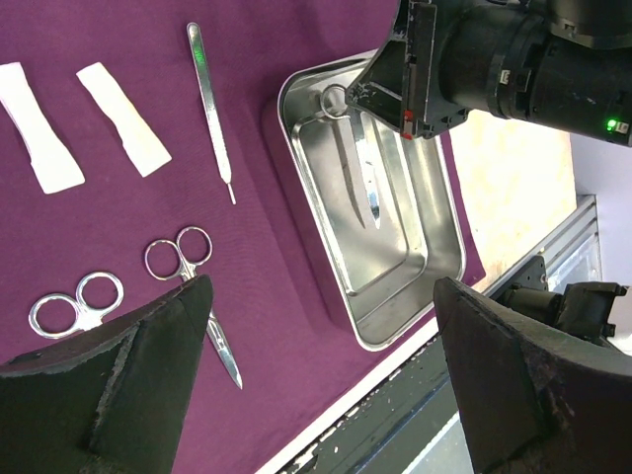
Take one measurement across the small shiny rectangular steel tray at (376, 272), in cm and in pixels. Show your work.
Real size: about 23.7 cm
Edges: (324, 65), (418, 319)
Size in pixels = sqrt((418 - 324)^2 + (319 - 65)^2) = 271 px
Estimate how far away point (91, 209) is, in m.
0.24
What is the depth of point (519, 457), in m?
0.09
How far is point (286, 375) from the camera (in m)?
0.34
